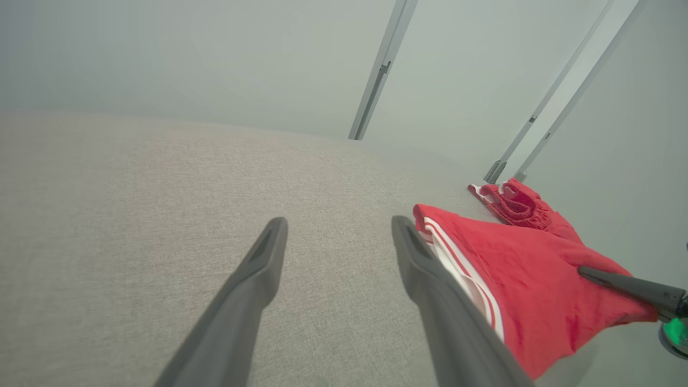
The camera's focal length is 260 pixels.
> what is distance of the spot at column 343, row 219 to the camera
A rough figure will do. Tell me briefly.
In camera coordinates, the spot at column 343, row 219 has a depth of 28 centimeters.
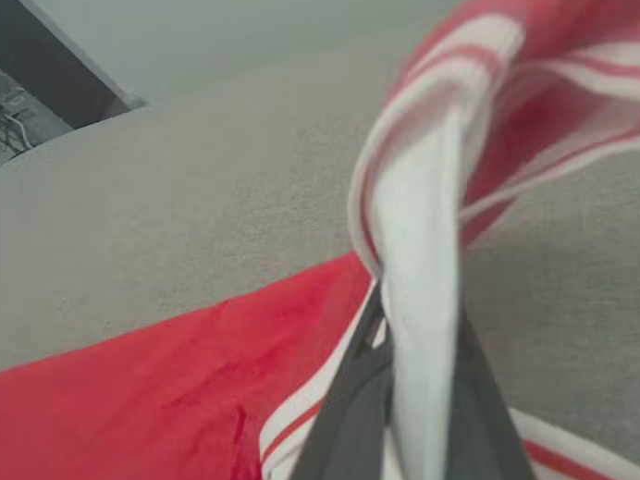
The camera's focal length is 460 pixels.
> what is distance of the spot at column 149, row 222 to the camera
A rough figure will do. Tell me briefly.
In camera coordinates, the spot at column 149, row 222 has a depth of 34 centimeters.
